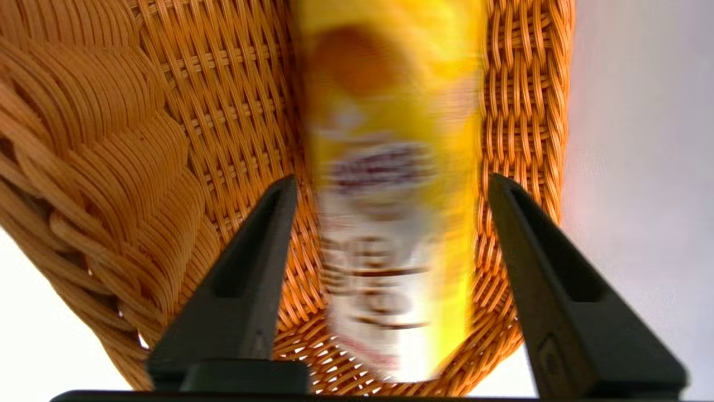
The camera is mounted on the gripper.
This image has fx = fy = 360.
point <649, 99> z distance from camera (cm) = 19.7
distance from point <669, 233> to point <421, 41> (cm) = 20.7
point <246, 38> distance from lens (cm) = 15.2
